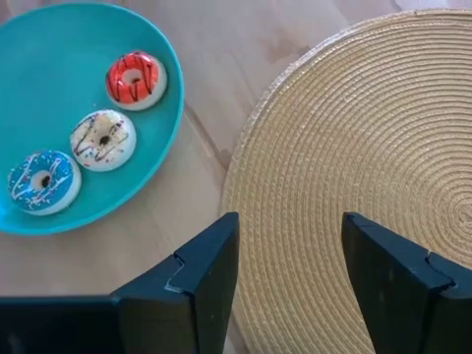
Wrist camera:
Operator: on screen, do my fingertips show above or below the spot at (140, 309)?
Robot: Above
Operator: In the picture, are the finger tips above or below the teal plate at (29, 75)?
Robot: Below
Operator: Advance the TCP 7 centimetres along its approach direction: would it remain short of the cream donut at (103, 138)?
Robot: Yes
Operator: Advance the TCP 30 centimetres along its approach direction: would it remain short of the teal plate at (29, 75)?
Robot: No
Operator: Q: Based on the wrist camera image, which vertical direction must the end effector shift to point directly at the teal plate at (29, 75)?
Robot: Up
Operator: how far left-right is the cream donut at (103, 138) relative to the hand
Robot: Left 13.3 centimetres
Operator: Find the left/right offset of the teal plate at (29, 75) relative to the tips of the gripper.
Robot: Left 21.7 centimetres
